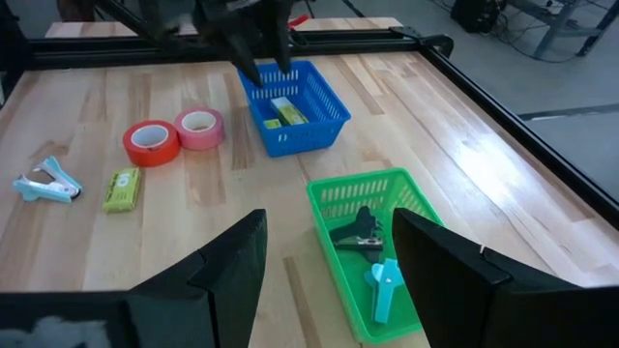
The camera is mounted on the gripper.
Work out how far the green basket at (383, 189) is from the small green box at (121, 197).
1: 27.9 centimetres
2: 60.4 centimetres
1
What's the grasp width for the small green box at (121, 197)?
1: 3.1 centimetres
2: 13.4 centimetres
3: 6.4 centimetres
1
